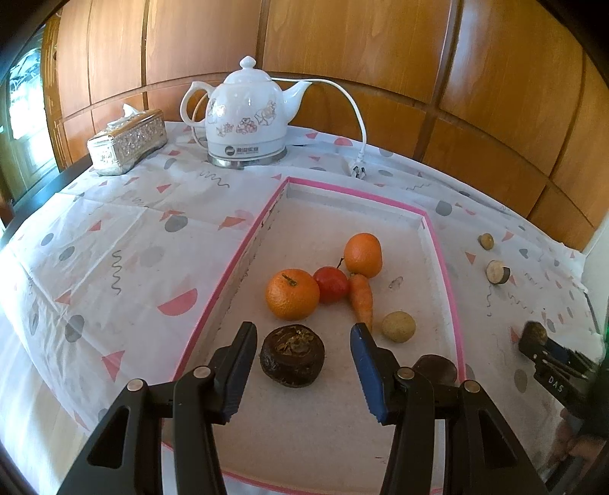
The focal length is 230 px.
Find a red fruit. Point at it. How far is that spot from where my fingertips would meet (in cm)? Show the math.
Where the fingertips would meet: at (302, 326), depth ~ 13.1 cm
Red fruit: at (331, 285), depth ~ 17.9 cm
Ahead = object depth - fingertip depth = 17.9 - 13.1 = 4.8 cm
Right of the fingertips ~ 2.2 cm
Down from the fingertips ~ -2.0 cm
Distance = sqrt(ahead**2 + right**2 + down**2) = sqrt(4.8**2 + 2.2**2 + (-2.0)**2) = 5.6 cm
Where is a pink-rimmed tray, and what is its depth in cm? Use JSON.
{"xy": [406, 260], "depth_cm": 23.9}
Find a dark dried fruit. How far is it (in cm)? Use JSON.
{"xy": [292, 356], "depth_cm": 13.3}
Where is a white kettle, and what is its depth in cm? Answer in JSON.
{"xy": [247, 114], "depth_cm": 29.7}
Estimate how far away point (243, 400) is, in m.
0.131
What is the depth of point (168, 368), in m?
0.137
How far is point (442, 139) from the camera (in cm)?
37.9
